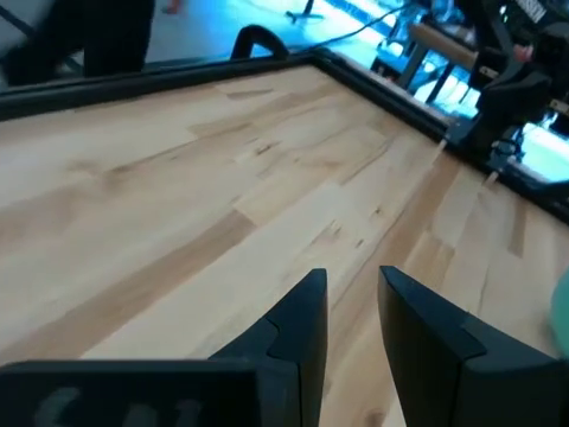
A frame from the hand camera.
> Where along the depth axis is point (122, 233), counting from the camera? Use cm. A rough figure will do.
31 cm from the camera.
> How far off is point (48, 348) from whoever took this picture? Use cm. A rough figure will do.
Roughly 23 cm from the viewpoint.
> Let me know the depth of point (415, 74). Use cm. A rough figure will do.
That's 236 cm.
> Seen from the camera, which is farther off, point (144, 337) or point (308, 234)?
I think point (308, 234).
